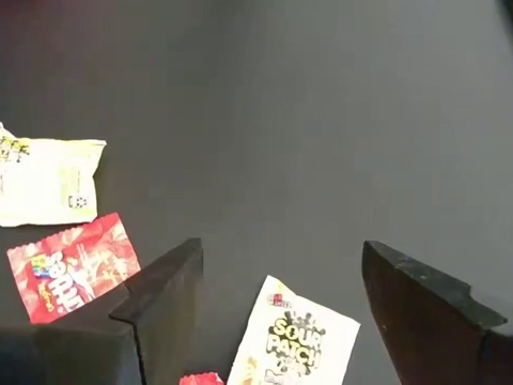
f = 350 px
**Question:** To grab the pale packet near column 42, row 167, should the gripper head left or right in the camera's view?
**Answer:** left

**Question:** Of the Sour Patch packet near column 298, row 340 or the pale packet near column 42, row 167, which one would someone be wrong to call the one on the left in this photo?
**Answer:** the Sour Patch packet

